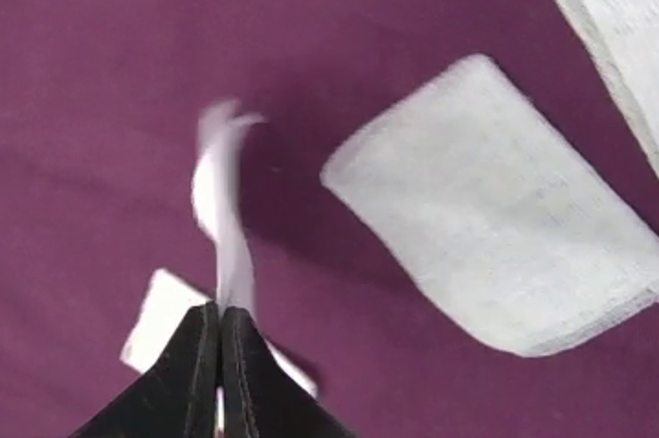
**Of the two upright gridlines in a rule-of-thirds overlay, which one, right or left, is more distant from the small white gauze square near x=496, y=217?**
left

**Seen through the front of a slide of this image, which side holds the small white gauze square near x=496, y=217, left or right?**
right

